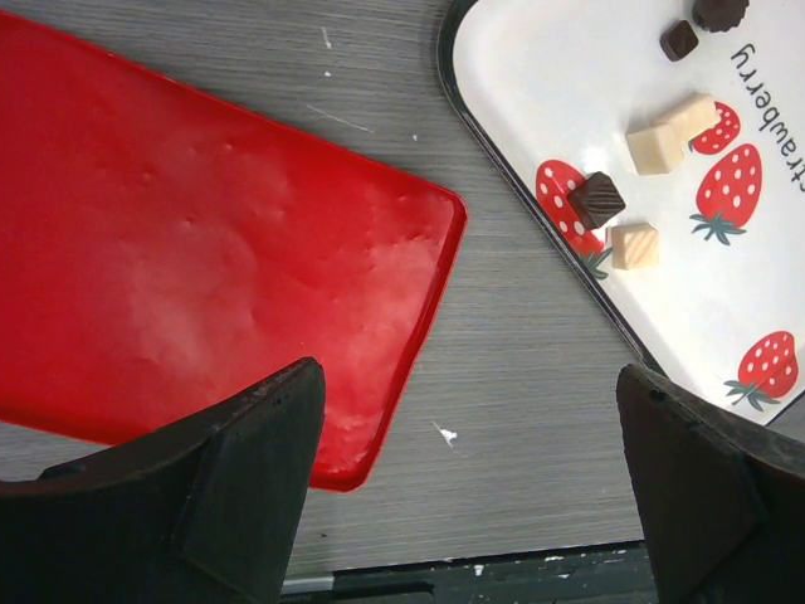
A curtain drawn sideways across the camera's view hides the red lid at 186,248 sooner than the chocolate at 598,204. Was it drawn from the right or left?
Left.
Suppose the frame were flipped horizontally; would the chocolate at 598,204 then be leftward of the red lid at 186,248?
Yes.
